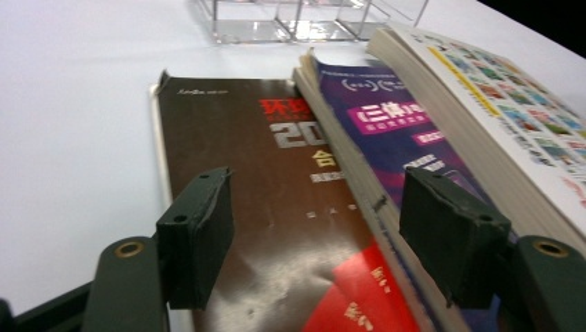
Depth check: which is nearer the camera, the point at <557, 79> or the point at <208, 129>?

The point at <208, 129> is closer to the camera.

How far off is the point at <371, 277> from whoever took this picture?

Depth: 140 millimeters.

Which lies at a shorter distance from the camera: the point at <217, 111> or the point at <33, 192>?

It looks like the point at <33, 192> is nearer.

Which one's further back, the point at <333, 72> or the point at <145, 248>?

The point at <333, 72> is further away.

